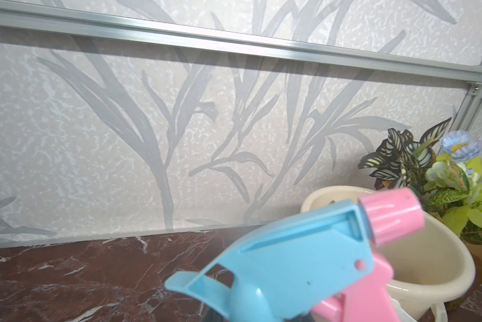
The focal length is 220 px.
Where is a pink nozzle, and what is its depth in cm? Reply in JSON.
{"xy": [394, 211], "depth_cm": 6.3}
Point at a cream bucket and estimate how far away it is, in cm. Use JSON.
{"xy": [431, 260], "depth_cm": 32.0}
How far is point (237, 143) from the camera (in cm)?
51.9
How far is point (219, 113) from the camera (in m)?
0.478
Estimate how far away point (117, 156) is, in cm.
46.4
